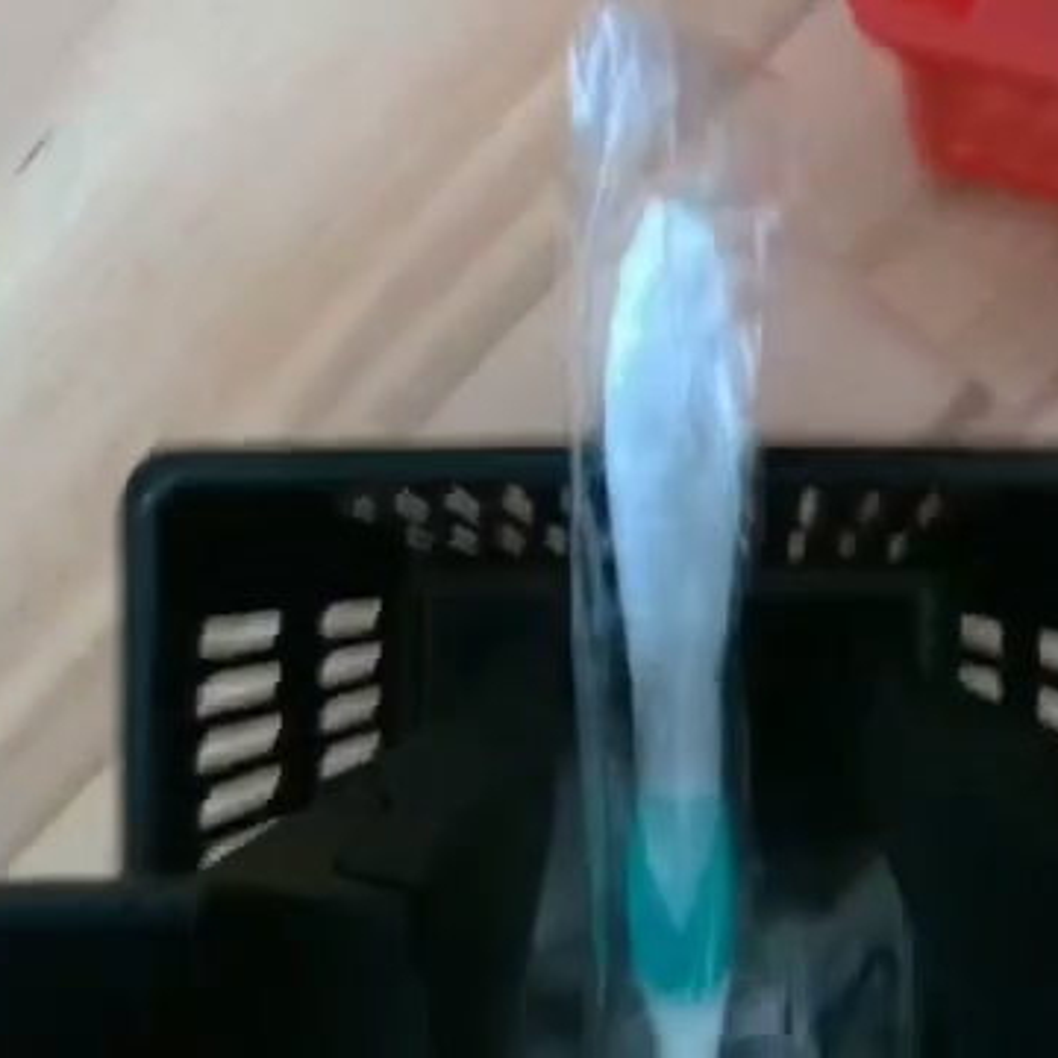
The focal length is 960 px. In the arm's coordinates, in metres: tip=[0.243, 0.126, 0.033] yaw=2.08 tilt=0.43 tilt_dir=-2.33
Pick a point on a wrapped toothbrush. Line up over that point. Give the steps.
Wrapped toothbrush: pixel (665, 442)
Where the gripper would land: (716, 704)
Gap right in the image ≈ -0.004 m
Gap up in the image ≈ 0.027 m
Image right, in the arm's axes = (cos(yaw), sin(yaw)) = (cos(2.08), sin(2.08)) = (-0.487, 0.873)
Image up, in the arm's axes = (-sin(yaw), cos(yaw)) = (-0.873, -0.487)
Move = gap right * image right + gap up * image up = -0.004 * (-0.487, 0.873) + 0.027 * (-0.873, -0.487) = (-0.022, -0.017) m
Goal = tip + move = (0.243, 0.126) + (-0.022, -0.017) = (0.221, 0.109) m
Length of the move = sqrt((-0.022)^2 + (-0.017)^2) = 0.028 m
Lined up before the move (within 0.02 m)? 0.028 >= 0.02, so no
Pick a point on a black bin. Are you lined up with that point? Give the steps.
Black bin: pixel (474, 645)
Where the gripper would land: (716, 704)
Gap right in the image ≈ -0.041 m
Gap up in the image ≈ 0.005 m
Image right, in the arm's axes = (cos(yaw), sin(yaw)) = (cos(2.08), sin(2.08)) = (-0.487, 0.873)
Image up, in the arm's axes = (-sin(yaw), cos(yaw)) = (-0.873, -0.487)
Move = gap right * image right + gap up * image up = -0.041 * (-0.487, 0.873) + 0.005 * (-0.873, -0.487) = (0.016, -0.038) m
Goal = tip + move = (0.243, 0.126) + (0.016, -0.038) = (0.259, 0.088) m
Length of the move = sqrt(0.016^2 + (-0.038)^2) = 0.041 m
Lined up (within 0.02 m)? 0.041 >= 0.02, so no
